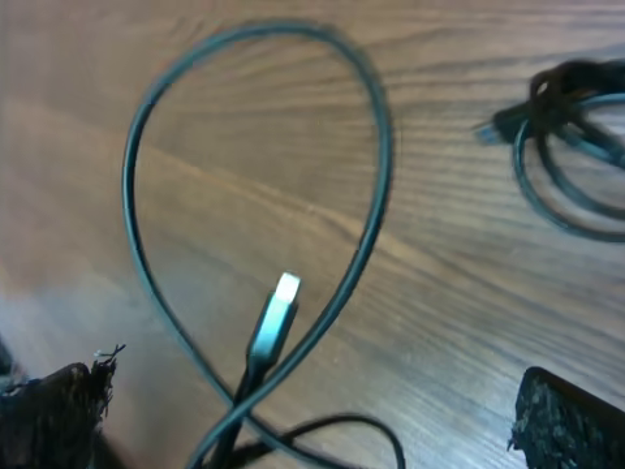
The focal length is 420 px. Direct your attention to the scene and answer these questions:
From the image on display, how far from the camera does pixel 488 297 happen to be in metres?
0.223

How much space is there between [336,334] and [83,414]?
21.2cm

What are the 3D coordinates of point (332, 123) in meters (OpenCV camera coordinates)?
(0.013, -0.074, 0.280)

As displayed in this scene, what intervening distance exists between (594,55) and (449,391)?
184 millimetres

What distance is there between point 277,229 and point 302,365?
0.329ft

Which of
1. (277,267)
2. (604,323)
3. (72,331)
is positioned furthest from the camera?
(72,331)

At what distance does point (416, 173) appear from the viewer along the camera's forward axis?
245 millimetres

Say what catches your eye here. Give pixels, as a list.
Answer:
- silver plug (275,313)

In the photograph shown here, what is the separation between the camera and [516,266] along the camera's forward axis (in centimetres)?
21.3

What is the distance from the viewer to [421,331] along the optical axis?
248mm

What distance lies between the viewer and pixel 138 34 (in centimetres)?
42.4

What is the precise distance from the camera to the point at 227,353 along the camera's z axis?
35.9cm

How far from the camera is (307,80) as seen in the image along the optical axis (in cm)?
29.2

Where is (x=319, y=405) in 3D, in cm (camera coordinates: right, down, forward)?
(0.5, 12.1, 29.9)

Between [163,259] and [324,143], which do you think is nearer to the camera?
[324,143]

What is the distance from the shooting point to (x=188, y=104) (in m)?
0.377

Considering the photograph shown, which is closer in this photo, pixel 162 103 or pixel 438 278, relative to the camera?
pixel 438 278

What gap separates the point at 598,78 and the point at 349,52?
14.4cm
